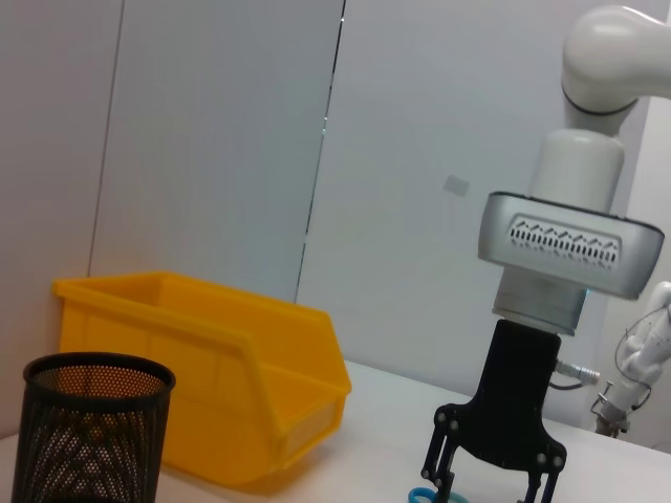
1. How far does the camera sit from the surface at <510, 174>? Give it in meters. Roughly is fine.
Around 0.80 m.
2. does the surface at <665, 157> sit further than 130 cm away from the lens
yes
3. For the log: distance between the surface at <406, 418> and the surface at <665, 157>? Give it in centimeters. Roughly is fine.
Looks like 199 cm.
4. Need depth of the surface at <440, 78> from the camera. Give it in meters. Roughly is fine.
Maybe 0.82 m.
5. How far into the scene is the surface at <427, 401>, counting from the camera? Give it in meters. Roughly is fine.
Somewhere near 0.76 m.
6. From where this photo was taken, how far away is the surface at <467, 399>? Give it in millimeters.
Roughly 801 mm from the viewpoint.
